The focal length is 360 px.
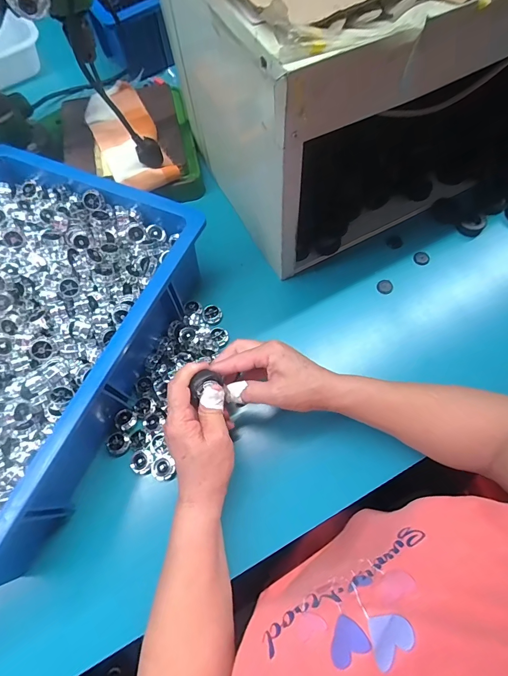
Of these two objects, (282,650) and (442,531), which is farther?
(442,531)

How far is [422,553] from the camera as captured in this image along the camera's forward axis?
0.28 meters

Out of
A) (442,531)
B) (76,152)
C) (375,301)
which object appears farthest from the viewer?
(76,152)

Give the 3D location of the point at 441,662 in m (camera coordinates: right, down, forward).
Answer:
(0.100, 0.173, 0.193)

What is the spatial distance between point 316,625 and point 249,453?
215 millimetres

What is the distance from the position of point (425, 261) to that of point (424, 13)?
30.8 centimetres

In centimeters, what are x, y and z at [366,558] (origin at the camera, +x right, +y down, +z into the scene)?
(9.8, 19.2, 31.6)

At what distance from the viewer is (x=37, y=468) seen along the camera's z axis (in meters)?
0.33

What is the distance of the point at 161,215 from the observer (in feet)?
1.55

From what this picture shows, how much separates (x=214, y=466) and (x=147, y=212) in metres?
0.33

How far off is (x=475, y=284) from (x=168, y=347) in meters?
0.47

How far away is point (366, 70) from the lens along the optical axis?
0.32m

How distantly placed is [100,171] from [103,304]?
0.794 feet

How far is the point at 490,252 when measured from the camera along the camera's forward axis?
0.56m

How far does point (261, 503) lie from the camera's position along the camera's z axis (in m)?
0.44

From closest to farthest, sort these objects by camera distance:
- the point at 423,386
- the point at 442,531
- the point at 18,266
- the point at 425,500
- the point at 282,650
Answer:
the point at 282,650, the point at 442,531, the point at 425,500, the point at 423,386, the point at 18,266

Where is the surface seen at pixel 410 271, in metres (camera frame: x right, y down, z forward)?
(0.229, -0.098, 0.530)

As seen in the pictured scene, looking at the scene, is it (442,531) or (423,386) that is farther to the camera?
(423,386)

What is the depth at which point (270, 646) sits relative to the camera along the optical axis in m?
0.27

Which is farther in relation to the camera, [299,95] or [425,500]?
[425,500]

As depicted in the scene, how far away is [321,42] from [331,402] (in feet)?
0.99

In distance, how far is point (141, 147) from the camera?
0.52 meters

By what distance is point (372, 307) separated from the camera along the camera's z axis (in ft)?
1.68
